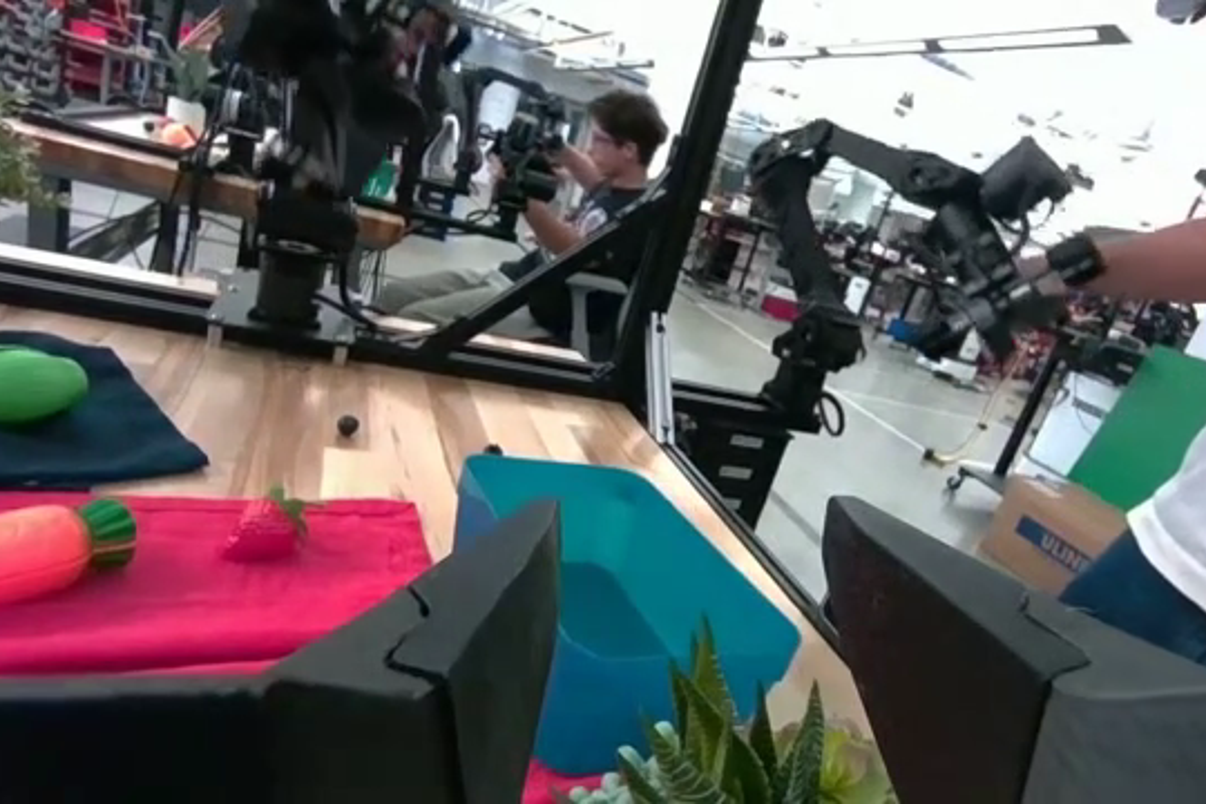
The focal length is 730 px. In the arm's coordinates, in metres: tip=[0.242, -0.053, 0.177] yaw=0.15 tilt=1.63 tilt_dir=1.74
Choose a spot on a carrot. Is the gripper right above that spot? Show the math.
Carrot: at (3, 559)
Spot straight below the gripper: below the image
Offset right in the image ≈ -0.239 m
Offset up in the image ≈ 0.169 m
Image right, in the arm's axes = (cos(yaw), sin(yaw)) = (cos(0.15), sin(0.15)) = (0.989, 0.149)
Image up, in the arm's axes = (-sin(yaw), cos(yaw)) = (-0.149, 0.989)
Move = offset right * image right + offset up * image up = -0.239 * (0.989, 0.149) + 0.169 * (-0.149, 0.989) = (-0.262, 0.132) m
Target = tip + move = (0.242, -0.053) + (-0.262, 0.132) = (-0.020, 0.079) m
Distance to move = sqrt((-0.262)^2 + 0.132^2) = 0.293 m
Lined up (within 0.02 m)? 0.293 >= 0.02, so no
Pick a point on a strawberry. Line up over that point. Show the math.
Strawberry: at (271, 528)
Spot straight below the gripper: below the image
Offset right in the image ≈ -0.167 m
Offset up in the image ≈ 0.255 m
Image right, in the arm's axes = (cos(yaw), sin(yaw)) = (cos(0.15), sin(0.15)) = (0.989, 0.149)
Image up, in the arm's axes = (-sin(yaw), cos(yaw)) = (-0.149, 0.989)
Move = offset right * image right + offset up * image up = -0.167 * (0.989, 0.149) + 0.255 * (-0.149, 0.989) = (-0.203, 0.227) m
Target = tip + move = (0.242, -0.053) + (-0.203, 0.227) = (0.039, 0.174) m
Distance to move = sqrt((-0.203)^2 + 0.227^2) = 0.305 m
Lined up before the move (within 0.02 m)? 0.305 >= 0.02, so no
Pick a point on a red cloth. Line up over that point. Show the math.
Red cloth: at (193, 613)
Spot straight below the gripper: below the image
Offset right in the image ≈ -0.171 m
Offset up in the image ≈ 0.192 m
Image right, in the arm's axes = (cos(yaw), sin(yaw)) = (cos(0.15), sin(0.15)) = (0.989, 0.149)
Image up, in the arm's axes = (-sin(yaw), cos(yaw)) = (-0.149, 0.989)
Move = offset right * image right + offset up * image up = -0.171 * (0.989, 0.149) + 0.192 * (-0.149, 0.989) = (-0.198, 0.164) m
Target = tip + move = (0.242, -0.053) + (-0.198, 0.164) = (0.044, 0.111) m
Distance to move = sqrt((-0.198)^2 + 0.164^2) = 0.257 m
Lined up before the move (within 0.02 m)? 0.257 >= 0.02, so no
